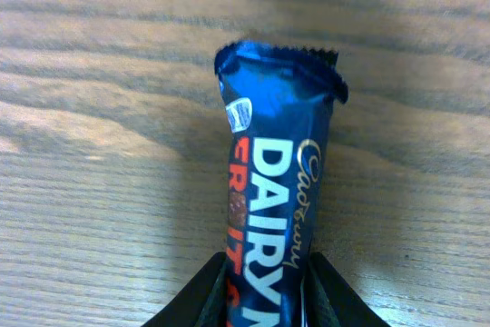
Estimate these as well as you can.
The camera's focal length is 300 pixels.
How far is the blue packet from the fingertips, broken down into sideways, up-down and forward-back in mm? A rough figure will do. Reply in plain English.
5 mm to the right, 58 mm up and 1 mm forward, gripper frame.
